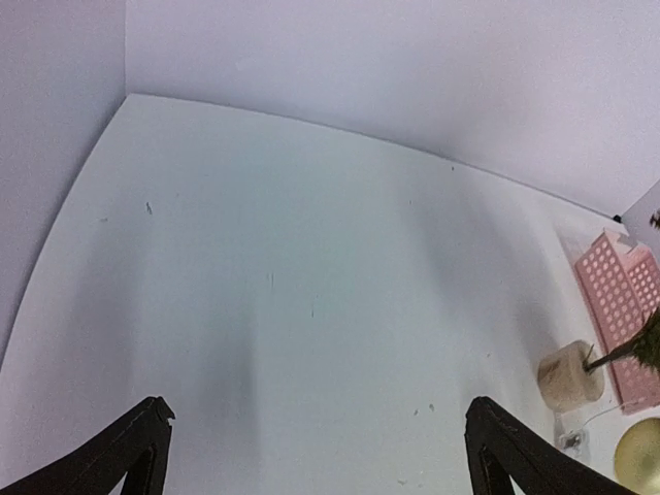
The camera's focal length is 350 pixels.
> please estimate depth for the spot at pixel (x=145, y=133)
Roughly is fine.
14 inches
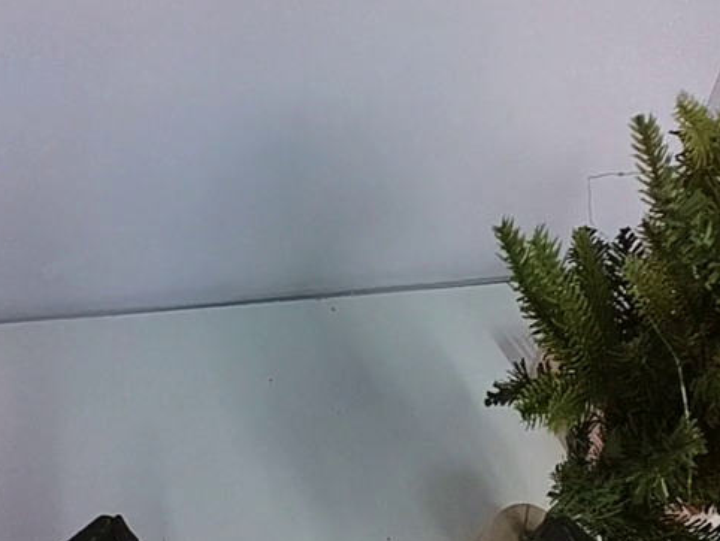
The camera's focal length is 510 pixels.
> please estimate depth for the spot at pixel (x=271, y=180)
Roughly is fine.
21 inches
